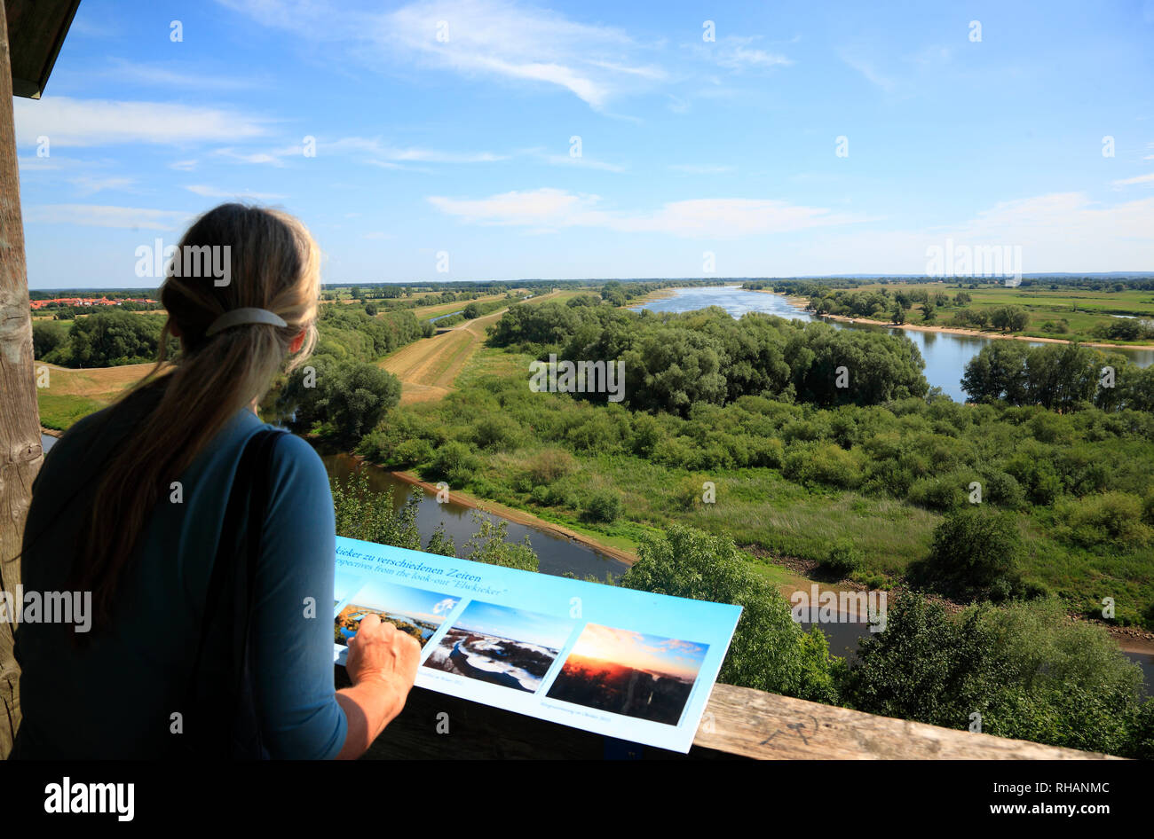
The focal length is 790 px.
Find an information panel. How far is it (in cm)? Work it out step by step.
Position in the image: (541, 639)
Endpoints: (337, 588), (711, 685)
Size in pixels = √((711 - 337)² + (685 - 588)²) = 386 px
Physical size ≈ 51.5 cm
Depth = focal length × physical size / size in pixels = 790 × 51.5 / 386 = 105.4 cm
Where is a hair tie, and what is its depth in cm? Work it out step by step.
Position in the image: (243, 319)
Endpoints: (204, 330), (281, 317)
Size in pixels = √((281 - 204)² + (330 - 317)²) = 78 px
Physical size ≈ 7.0 cm
Depth = focal length × physical size / size in pixels = 790 × 7.0 / 78 = 70.9 cm
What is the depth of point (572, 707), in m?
0.96
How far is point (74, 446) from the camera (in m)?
0.69
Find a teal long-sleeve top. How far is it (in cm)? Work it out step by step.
Position in the image: (172, 607)
Endpoints: (23, 696), (331, 516)
Size in pixels = √((331 - 23)² + (696 - 516)²) = 357 px
Physical size ≈ 30.0 cm
Depth = focal length × physical size / size in pixels = 790 × 30.0 / 357 = 66.4 cm
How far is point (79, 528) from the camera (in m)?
0.67
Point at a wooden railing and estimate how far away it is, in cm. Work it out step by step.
Position in the image: (712, 741)
Endpoints: (337, 678), (1099, 758)
Size in pixels = √((1099 - 337)² + (758 - 678)²) = 766 px
Physical size ≈ 94.1 cm
Depth = focal length × physical size / size in pixels = 790 × 94.1 / 766 = 97.0 cm
